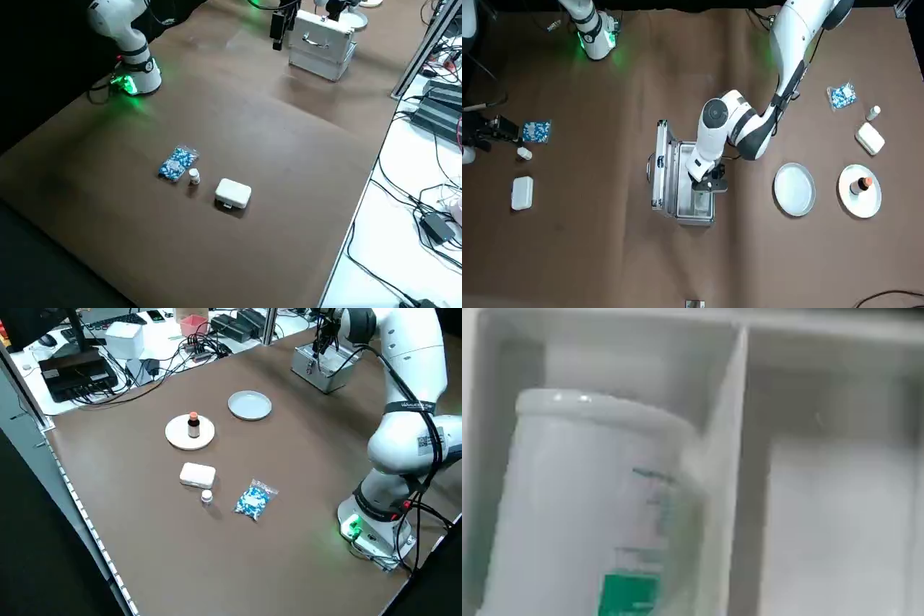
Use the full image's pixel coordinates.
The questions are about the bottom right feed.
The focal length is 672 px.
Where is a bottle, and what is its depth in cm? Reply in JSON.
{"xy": [579, 585], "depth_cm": 15.5}
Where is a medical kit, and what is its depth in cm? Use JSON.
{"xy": [881, 516], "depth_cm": 20.1}
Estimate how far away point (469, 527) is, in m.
0.16
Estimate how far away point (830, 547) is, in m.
0.20
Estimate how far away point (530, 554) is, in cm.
15.6
